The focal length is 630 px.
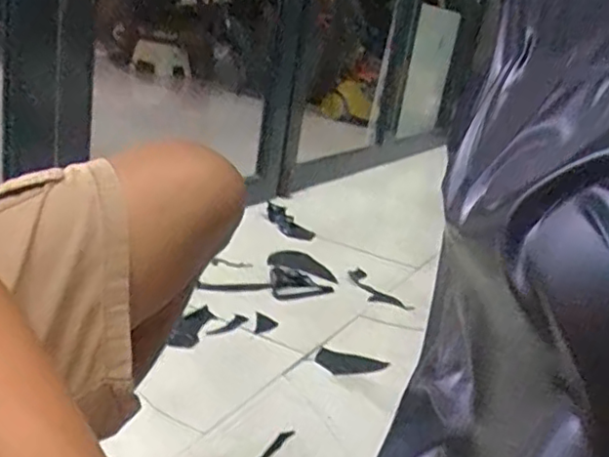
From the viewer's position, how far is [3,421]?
0.223m

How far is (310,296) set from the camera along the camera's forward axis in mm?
1456

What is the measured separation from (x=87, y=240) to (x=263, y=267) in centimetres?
115.6

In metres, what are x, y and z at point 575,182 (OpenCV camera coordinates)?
(0.072, -0.012, 0.166)

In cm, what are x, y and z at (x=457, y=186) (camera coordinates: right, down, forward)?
(6.5, -1.8, 26.8)

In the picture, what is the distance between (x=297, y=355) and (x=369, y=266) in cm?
50.0

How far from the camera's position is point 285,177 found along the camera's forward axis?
2211 millimetres

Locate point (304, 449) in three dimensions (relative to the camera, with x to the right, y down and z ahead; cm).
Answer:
(0.1, 32.5, 92.4)

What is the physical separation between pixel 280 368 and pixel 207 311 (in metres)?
0.226

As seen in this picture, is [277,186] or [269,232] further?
[277,186]

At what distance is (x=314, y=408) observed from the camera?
1031 mm

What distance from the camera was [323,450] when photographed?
92.7 cm

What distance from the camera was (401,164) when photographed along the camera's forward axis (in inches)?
112.09

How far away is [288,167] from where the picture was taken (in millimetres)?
2195

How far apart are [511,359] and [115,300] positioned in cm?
32.5

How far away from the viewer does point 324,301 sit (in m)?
1.412

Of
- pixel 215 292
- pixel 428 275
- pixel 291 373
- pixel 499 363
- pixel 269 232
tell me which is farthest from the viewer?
pixel 269 232

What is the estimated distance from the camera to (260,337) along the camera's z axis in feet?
4.058

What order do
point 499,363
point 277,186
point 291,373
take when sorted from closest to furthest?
1. point 499,363
2. point 291,373
3. point 277,186

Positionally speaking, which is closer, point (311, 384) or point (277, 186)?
point (311, 384)

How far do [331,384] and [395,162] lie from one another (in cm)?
187.1

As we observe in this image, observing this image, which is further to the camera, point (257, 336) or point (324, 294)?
point (324, 294)

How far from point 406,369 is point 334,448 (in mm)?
268
